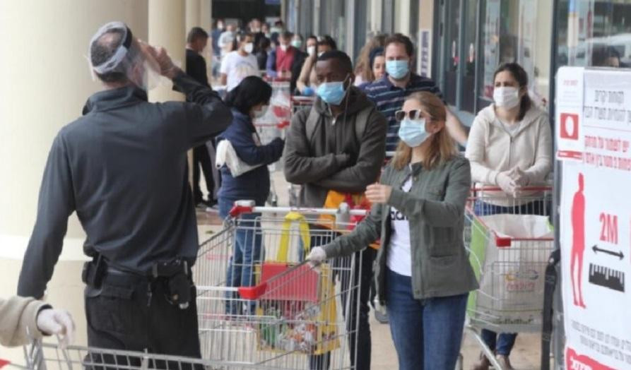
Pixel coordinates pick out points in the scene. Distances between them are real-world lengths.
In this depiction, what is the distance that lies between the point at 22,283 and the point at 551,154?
16.5 ft

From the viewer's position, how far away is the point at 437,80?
2401cm

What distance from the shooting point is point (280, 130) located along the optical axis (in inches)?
925

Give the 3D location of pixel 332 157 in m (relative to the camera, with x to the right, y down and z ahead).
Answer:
(0.09, -0.14, 10.07)

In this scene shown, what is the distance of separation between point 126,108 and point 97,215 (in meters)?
0.42

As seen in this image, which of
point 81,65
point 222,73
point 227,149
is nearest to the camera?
point 81,65

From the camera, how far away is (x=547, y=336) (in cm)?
749

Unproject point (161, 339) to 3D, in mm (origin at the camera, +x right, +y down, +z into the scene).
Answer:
(-595, 599, 7376)

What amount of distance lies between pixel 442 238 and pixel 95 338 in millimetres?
1695

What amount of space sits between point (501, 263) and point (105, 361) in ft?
9.51

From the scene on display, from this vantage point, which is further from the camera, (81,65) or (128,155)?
(81,65)

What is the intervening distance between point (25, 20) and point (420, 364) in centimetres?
245

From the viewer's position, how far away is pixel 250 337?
8381 mm

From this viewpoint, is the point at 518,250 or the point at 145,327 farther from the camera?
the point at 518,250

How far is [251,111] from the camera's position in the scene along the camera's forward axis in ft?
40.6

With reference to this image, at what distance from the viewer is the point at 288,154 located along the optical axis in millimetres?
10319

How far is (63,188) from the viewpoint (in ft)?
23.5

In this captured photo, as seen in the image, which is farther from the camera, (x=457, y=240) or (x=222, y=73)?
(x=222, y=73)

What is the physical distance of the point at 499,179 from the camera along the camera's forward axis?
10869mm

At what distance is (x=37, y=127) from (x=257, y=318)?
1595 millimetres

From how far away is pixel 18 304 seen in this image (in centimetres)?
572

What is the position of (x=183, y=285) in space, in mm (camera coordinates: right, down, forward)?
(-505, 385, 7299)

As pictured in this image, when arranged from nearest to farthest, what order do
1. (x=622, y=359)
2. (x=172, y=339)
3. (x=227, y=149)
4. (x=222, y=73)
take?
(x=622, y=359) → (x=172, y=339) → (x=227, y=149) → (x=222, y=73)
